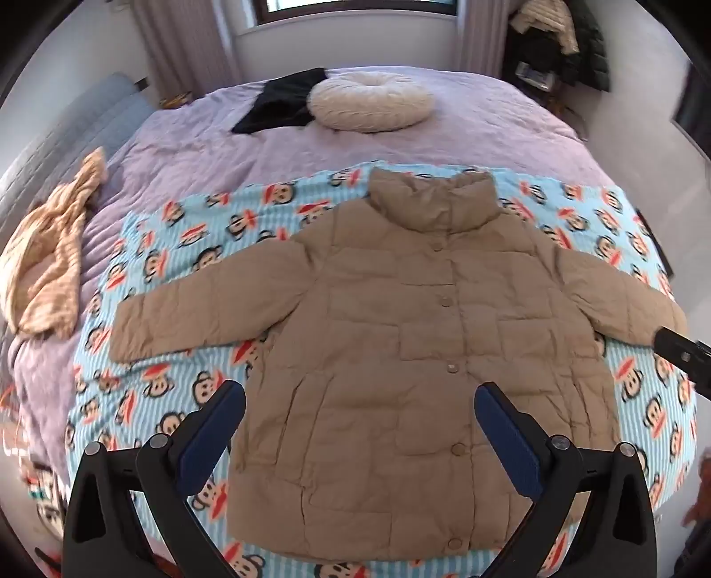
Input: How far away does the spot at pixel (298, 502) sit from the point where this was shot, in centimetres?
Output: Maybe 25.8 centimetres.
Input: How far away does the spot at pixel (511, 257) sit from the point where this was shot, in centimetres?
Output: Maybe 40.7 centimetres.
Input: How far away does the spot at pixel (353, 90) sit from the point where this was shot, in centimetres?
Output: Maybe 58.7 centimetres.
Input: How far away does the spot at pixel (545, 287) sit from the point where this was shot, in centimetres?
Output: Maybe 37.5 centimetres.
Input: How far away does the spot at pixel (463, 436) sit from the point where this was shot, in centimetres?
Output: Maybe 28.3 centimetres.
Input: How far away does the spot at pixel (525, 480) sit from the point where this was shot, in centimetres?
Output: Maybe 6.1 centimetres.
